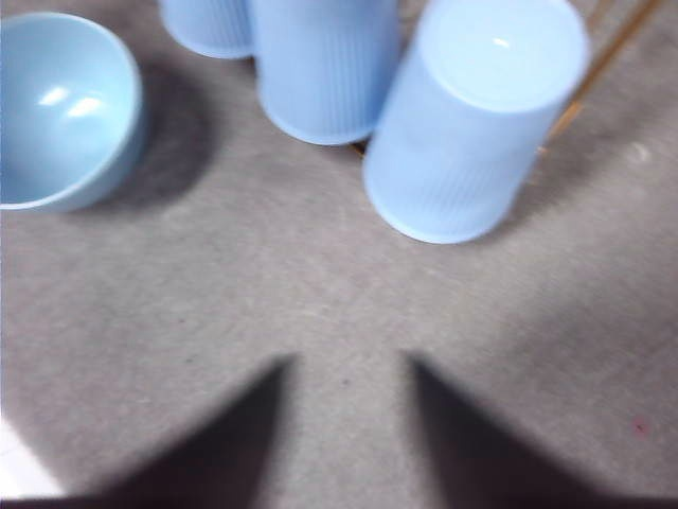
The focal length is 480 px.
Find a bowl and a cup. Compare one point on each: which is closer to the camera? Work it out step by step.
Bowl: at (74, 122), depth ≈ 31.8 cm
Cup: at (491, 71), depth ≈ 16.0 cm
Depths: 16.0 < 31.8
Closer to the camera: cup
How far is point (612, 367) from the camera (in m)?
0.28
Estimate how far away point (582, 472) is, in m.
0.26
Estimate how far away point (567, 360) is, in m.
0.28
